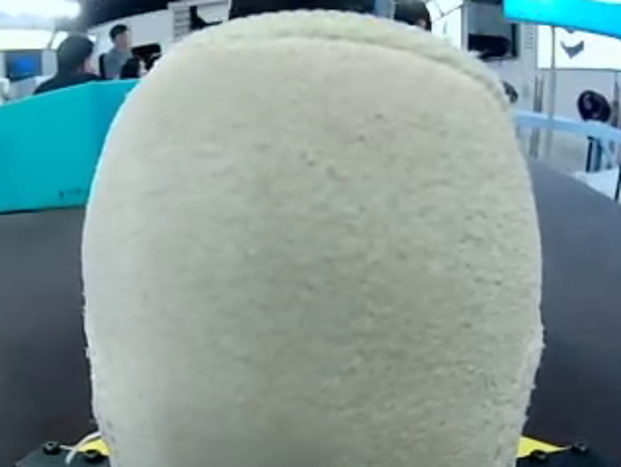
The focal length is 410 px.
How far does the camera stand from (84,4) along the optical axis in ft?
16.006

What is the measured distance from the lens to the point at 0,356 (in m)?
0.170

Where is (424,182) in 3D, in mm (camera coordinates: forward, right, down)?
(45, 13, -6)

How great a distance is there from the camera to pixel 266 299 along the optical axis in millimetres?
43

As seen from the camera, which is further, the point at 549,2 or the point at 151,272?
the point at 549,2

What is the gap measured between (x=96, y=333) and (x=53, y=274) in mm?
266

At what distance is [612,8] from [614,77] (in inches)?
93.48

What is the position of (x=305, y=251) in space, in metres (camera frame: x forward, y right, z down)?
(0.043, -0.001, 0.002)

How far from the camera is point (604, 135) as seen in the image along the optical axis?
1.977m

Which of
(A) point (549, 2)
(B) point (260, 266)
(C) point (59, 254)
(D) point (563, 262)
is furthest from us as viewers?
(A) point (549, 2)

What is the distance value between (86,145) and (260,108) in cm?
43.3

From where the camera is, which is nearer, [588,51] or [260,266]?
[260,266]

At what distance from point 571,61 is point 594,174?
238.6cm

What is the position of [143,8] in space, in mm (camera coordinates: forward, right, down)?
(5241, -2512, -3450)

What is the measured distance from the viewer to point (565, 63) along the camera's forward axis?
3.414 m

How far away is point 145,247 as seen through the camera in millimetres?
46

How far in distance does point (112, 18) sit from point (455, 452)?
677.4 centimetres

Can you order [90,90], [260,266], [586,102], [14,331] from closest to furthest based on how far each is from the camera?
[260,266], [14,331], [90,90], [586,102]

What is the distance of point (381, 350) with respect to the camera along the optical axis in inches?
1.69

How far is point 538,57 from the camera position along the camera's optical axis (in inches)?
147.79

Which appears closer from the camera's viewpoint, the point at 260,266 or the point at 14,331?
the point at 260,266

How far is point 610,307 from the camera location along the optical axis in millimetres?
210

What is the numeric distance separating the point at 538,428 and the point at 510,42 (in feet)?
17.380
